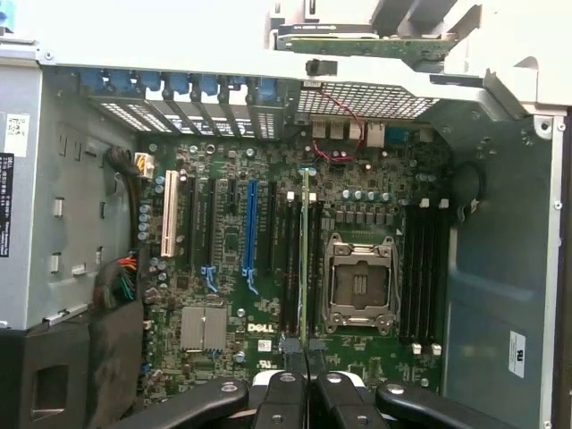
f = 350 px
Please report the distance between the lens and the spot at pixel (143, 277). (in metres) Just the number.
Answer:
0.346
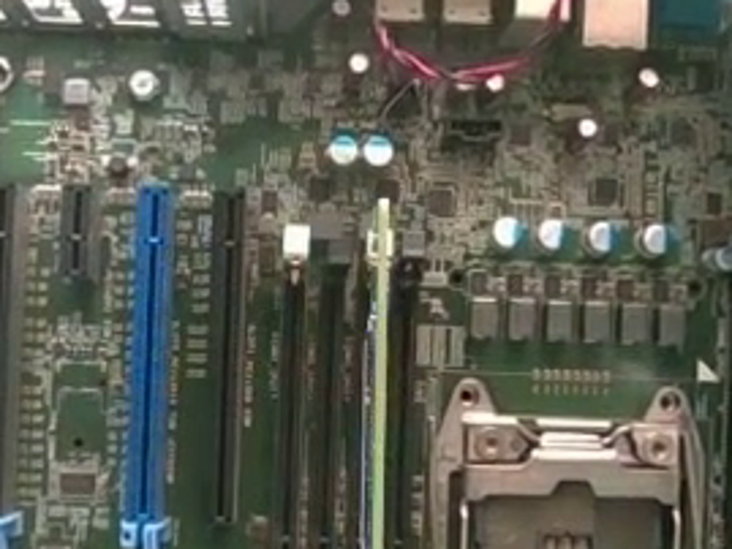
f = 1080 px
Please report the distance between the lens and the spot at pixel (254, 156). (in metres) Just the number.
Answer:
0.298
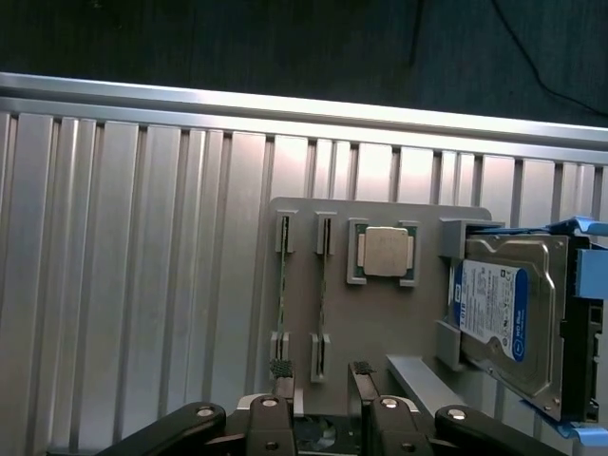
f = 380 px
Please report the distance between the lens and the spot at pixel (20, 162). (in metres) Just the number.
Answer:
0.343
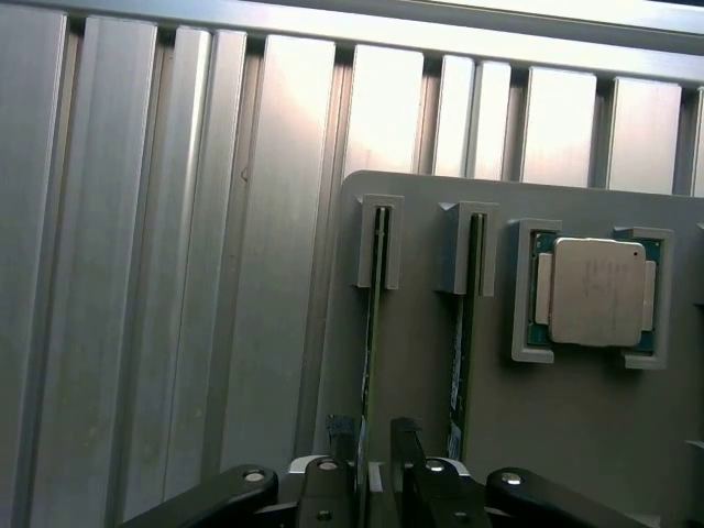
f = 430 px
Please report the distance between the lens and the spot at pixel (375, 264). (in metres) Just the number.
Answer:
0.161
